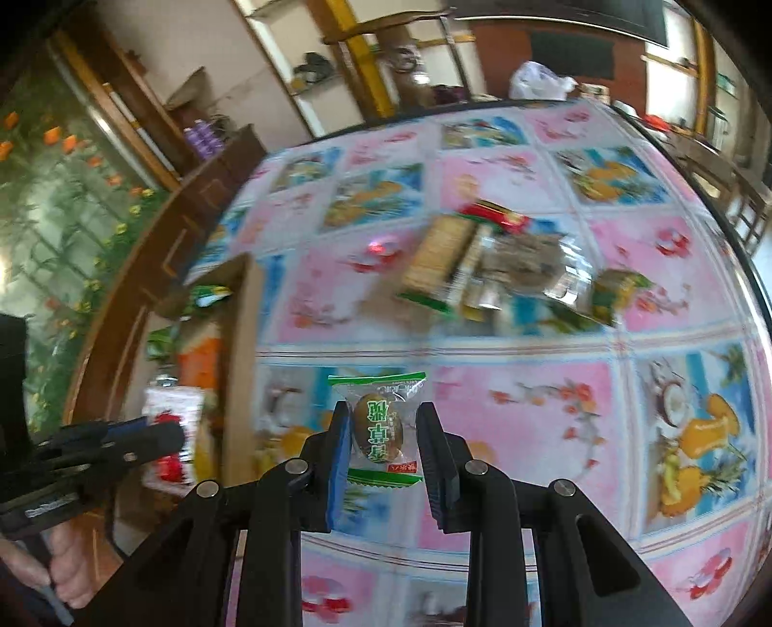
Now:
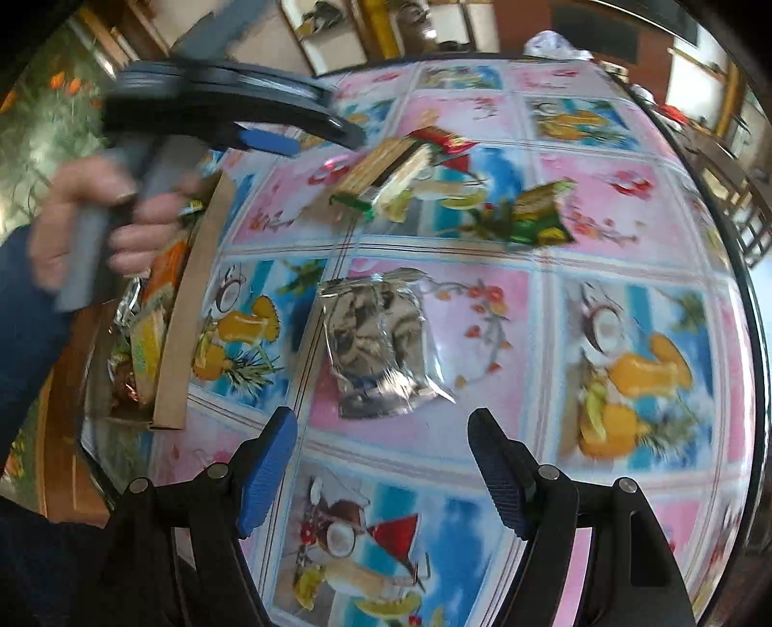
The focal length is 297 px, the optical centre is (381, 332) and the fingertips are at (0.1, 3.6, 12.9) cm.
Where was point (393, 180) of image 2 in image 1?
[465, 273]
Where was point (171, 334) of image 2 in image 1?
[229, 451]
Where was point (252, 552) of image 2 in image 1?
out of view
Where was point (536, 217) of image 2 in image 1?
[610, 305]
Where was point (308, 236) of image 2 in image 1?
[371, 337]
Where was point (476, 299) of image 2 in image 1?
[568, 400]
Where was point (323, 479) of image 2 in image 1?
[439, 593]
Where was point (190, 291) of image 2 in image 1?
[239, 400]
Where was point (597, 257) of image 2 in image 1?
[659, 333]
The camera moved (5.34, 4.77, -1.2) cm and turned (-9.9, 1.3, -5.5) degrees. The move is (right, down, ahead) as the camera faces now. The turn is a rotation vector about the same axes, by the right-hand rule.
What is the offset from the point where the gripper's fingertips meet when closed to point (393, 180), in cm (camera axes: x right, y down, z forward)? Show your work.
In image 1: (465, 273)
Lens distortion: small
With the camera's turn undone = (465, 273) rotated by (9.9, -1.3, 5.5) degrees = (470, 226)
Disparity in x = 470 - 393 = 77 px
Pixels from centre = 470 - 381 = 89 px
Depth = (focal length * move right - pixels from centre * move ahead) / disparity = (297 * 5.34 - 89 * (-1.2)) / 77 = (1585.98 - (-106.8)) / 77 = 1692.78 / 77 = 22.0 cm
Right of the camera: about 1.0 cm
Down from the camera: about -12.4 cm
From the fingertips = (right, down, depth) - fingertips = (1.0, -12.4, 22.0) - (0.1, 3.6, 12.9) = (0.9, -16.0, 9.1) cm
Would the fingertips close on that exact spot? no
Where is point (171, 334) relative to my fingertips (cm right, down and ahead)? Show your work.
In image 1: (229, 451)
Lens distortion: too large to triangulate
Depth by eye: about 20.4 cm
Right of the camera: about -17.6 cm
Down from the camera: about 0.2 cm
From the fingertips = (right, down, depth) - fingertips = (-17.6, 0.2, 20.4) - (0.1, 3.6, 12.9) = (-17.7, -3.4, 7.5) cm
Would the fingertips close on that exact spot? no
